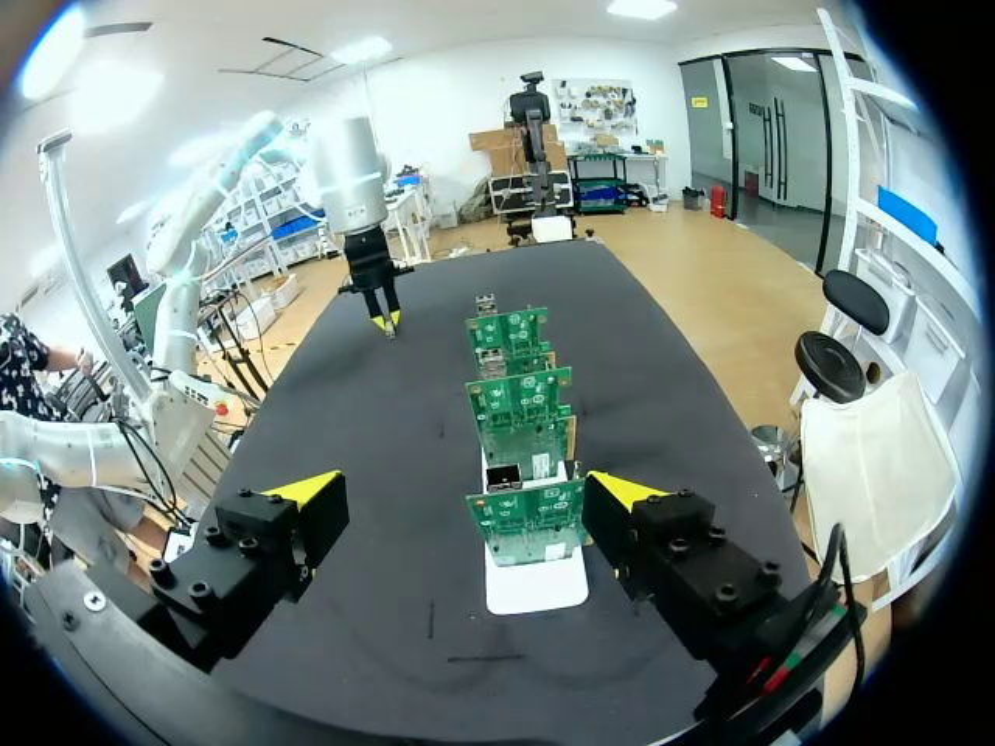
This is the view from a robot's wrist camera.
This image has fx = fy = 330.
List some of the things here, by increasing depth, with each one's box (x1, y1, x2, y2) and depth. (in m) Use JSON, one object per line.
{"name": "green circuit board", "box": [466, 480, 588, 566], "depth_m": 0.158}
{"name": "green circuit board", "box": [466, 367, 577, 480], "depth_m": 0.220}
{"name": "green circuit board", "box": [466, 308, 550, 361], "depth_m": 0.265}
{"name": "green circuit board", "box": [507, 342, 557, 376], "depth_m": 0.282}
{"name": "cardboard box", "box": [470, 123, 558, 151], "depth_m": 2.762}
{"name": "cardboard box", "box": [488, 141, 567, 177], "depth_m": 2.852}
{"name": "red fire extinguisher", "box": [710, 183, 726, 218], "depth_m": 2.879}
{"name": "white pegboard", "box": [550, 79, 639, 140], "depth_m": 2.913}
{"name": "metal trash can", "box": [683, 186, 704, 210], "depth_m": 3.216}
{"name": "white storage shelf", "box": [211, 163, 316, 280], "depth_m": 3.513}

